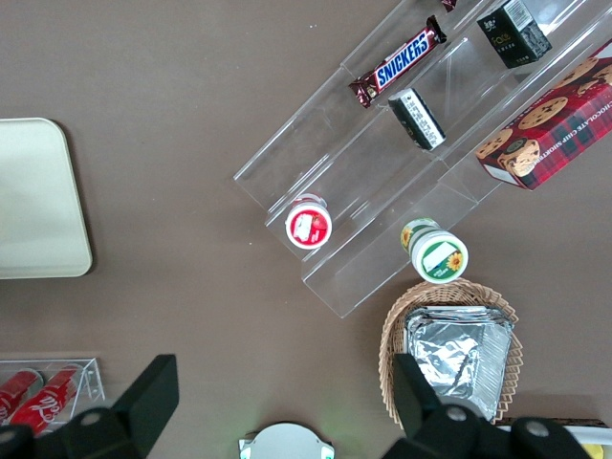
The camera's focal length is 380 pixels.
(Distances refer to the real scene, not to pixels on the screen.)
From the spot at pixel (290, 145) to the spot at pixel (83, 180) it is 13 inches.
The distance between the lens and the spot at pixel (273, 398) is 27 inches.
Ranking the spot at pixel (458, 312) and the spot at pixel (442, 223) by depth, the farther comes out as the spot at pixel (458, 312).
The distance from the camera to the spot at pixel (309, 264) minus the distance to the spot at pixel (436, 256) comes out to 8 inches.
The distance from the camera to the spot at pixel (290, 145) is 22 inches.
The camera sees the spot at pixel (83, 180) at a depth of 23 inches.
